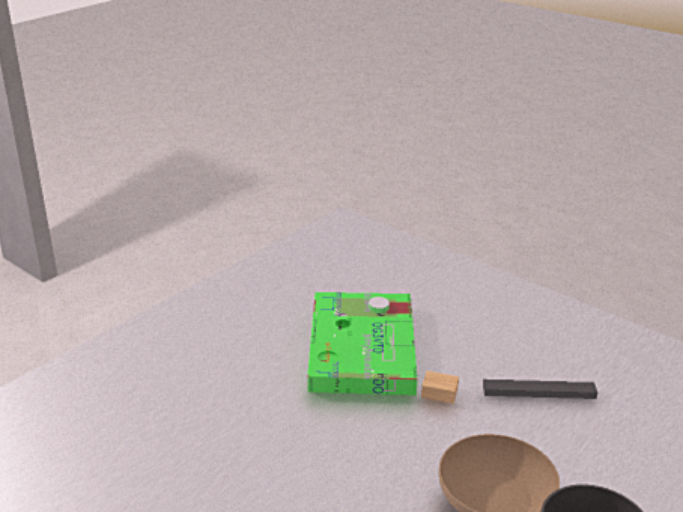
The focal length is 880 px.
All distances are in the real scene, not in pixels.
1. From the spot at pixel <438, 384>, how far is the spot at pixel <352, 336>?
134 millimetres.
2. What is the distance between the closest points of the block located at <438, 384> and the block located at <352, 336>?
6 millimetres.
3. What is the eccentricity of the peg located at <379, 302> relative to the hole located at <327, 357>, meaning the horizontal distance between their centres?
129 millimetres.
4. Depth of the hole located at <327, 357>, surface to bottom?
3 millimetres.
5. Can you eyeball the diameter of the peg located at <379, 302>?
27 millimetres.
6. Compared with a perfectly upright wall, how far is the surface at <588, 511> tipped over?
15°.
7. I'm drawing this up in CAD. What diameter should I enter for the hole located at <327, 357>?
25 millimetres.
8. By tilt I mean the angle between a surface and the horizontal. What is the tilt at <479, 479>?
2°.
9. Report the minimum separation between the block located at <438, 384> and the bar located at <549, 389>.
30 millimetres.
